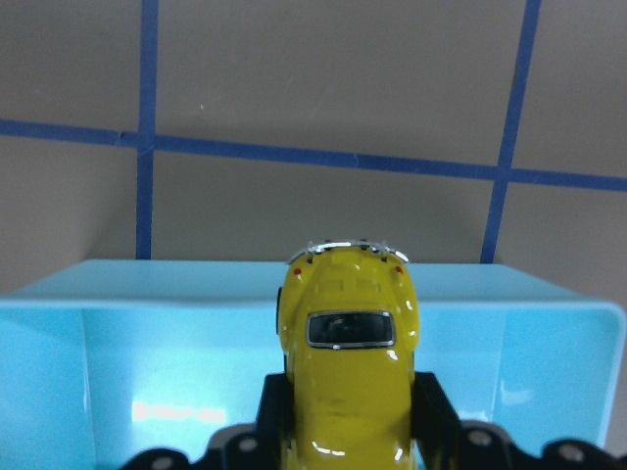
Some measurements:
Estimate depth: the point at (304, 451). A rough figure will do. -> 0.11 m
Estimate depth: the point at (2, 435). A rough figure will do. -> 0.23 m
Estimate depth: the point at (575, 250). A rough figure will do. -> 0.33 m
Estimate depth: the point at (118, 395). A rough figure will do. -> 0.32 m
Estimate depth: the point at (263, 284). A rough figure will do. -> 0.25 m
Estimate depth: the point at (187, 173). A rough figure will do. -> 0.30 m
